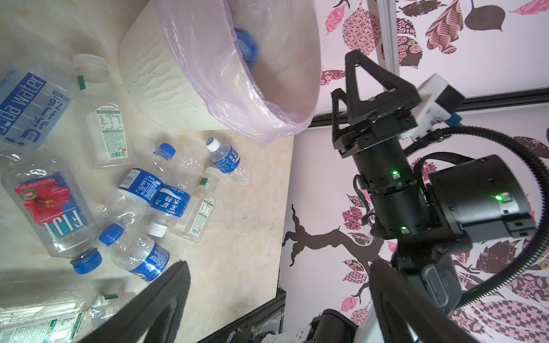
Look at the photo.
Input: If a sheet were pulled sideways across the picture so it covered the small bottle at (226, 159) before the white-labelled bottle at (111, 151), which side would it come from, right or left?
[a] right
[b] left
Output: a
Input: If the gripper slid straight sideways into the small bottle at (226, 159), which side of the small bottle at (226, 159), as the camera sees it, would take the hit, left or right?
[a] right
[b] left
Output: a
Input: Suppose the gripper picks items starting from the bottom of the frame and working up. Which of the small bottle at (226, 159) or the blue-and-white label at (151, 267) does it pick second?
[a] the small bottle
[b] the blue-and-white label
Output: a
Input: A puck slides from the blue-and-white label at (151, 267) horizontally toward the left border of the image. Will it go over the image's central vertical line?
[a] yes
[b] no
Output: b
Input: Suppose a depth-based mist overlay is applied to the picture. Which of the small bottle at (226, 159) or the white-labelled bottle at (111, 151) would be hidden less by the mist?
[a] the white-labelled bottle
[b] the small bottle
Output: a
Input: Reading the photo row by row from the bottom, which of the blue-and-white label at (151, 267) or the white-labelled bottle at (111, 151) would you reach first?
[a] the white-labelled bottle
[b] the blue-and-white label
Output: b
